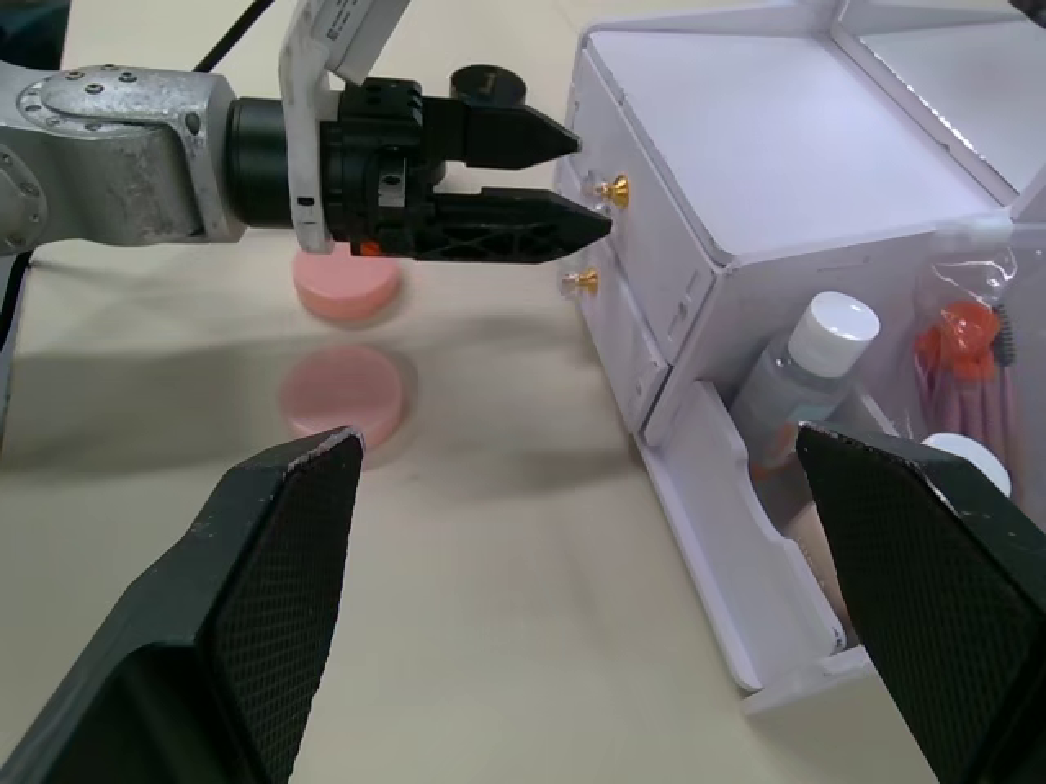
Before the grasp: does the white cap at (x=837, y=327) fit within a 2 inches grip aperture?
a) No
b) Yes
b
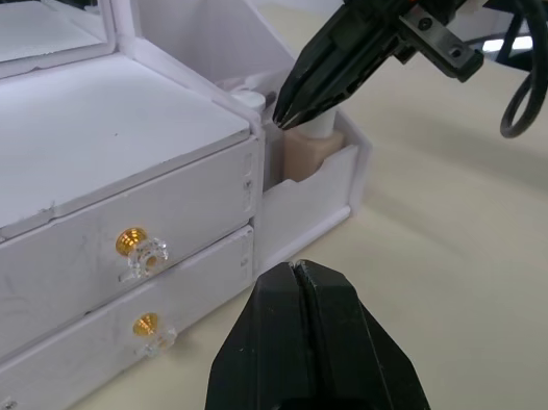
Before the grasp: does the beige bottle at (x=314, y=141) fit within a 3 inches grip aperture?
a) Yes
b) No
a
